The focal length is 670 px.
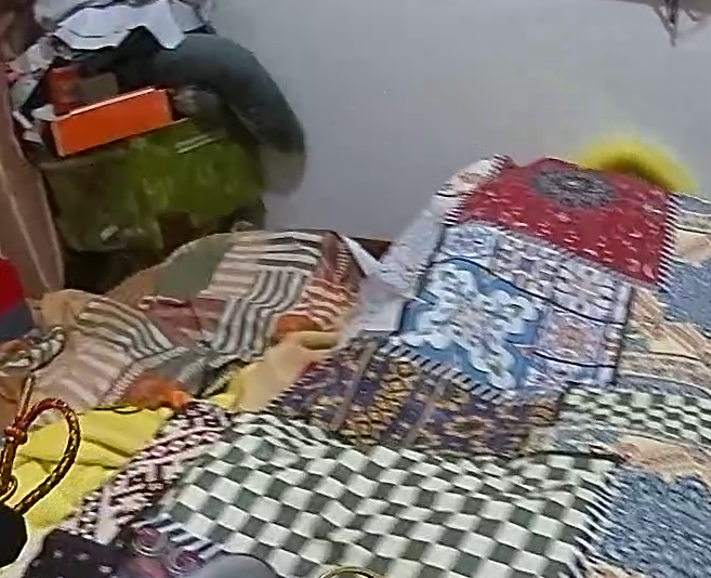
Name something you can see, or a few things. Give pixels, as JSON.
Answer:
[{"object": "bracelet", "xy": [39, 450]}]

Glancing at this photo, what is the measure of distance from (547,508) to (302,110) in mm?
1573

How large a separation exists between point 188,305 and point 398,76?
0.840m

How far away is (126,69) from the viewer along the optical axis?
1513 millimetres

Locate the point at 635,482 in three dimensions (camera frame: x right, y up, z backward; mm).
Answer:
(183, -117, -393)

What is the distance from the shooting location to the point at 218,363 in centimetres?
94.2

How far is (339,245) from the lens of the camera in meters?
1.112

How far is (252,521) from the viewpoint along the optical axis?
380mm

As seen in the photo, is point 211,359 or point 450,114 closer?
point 211,359

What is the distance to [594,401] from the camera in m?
0.536

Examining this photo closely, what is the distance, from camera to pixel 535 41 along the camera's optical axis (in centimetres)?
139.5

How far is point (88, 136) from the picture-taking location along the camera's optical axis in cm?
147.4

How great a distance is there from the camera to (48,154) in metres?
1.611

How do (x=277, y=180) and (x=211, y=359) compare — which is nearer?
(x=211, y=359)

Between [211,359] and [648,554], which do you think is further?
[211,359]

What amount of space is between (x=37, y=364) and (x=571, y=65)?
1.212m

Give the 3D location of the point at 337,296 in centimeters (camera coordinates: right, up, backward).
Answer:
(-3.0, -1.1, -108.3)

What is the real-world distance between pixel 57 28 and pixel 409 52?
0.893 meters
